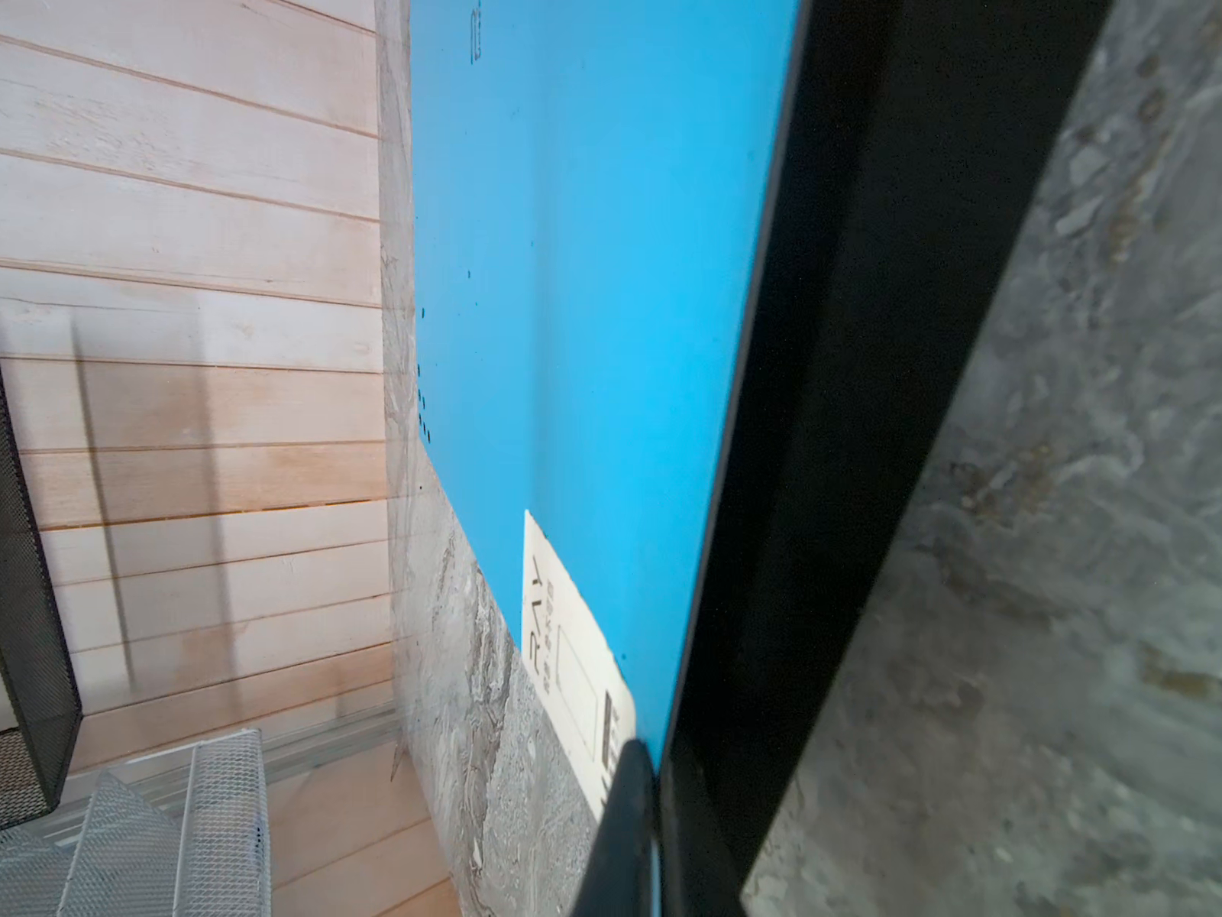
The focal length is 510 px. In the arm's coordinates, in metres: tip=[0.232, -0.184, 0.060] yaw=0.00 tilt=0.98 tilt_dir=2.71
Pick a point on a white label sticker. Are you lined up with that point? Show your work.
White label sticker: at (575, 676)
Going straight down, the gripper lands at: (816, 683)
Gap right in the image ≈ -0.035 m
Gap up in the image ≈ 0.002 m
Image right, in the arm's axes = (cos(yaw), sin(yaw)) = (cos(0.00), sin(0.00)) = (1.000, 0.000)
Image up, in the arm's axes = (-sin(yaw), cos(yaw)) = (0.000, 1.000)
Move = gap right · image right + gap up · image up = -0.035 · (1.000, 0.000) + 0.002 · (0.000, 1.000) = (-0.035, 0.002) m
Goal = tip + move = (0.232, -0.184) + (-0.035, 0.002) = (0.197, -0.182) m
Distance to move = √((-0.035)² + 0.002²) = 0.035 m
Lined up (within 0.02 m)? 0.035 ≥ 0.02, so no
